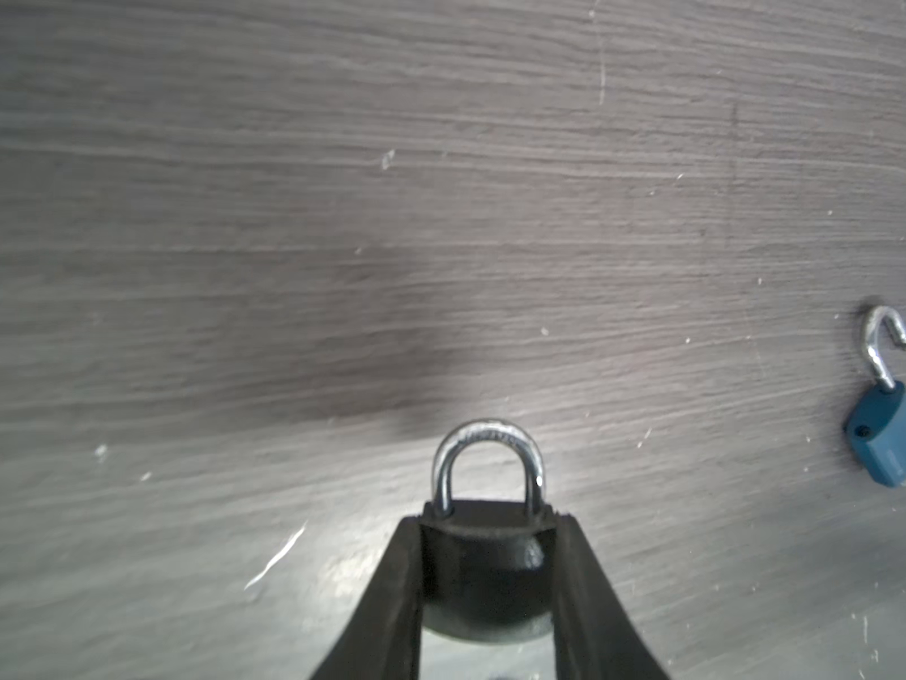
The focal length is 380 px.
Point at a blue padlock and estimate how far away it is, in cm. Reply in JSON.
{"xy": [887, 430], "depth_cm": 18.3}
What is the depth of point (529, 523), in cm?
8.9
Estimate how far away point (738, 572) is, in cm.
18.2
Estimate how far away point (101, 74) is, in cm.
9.8
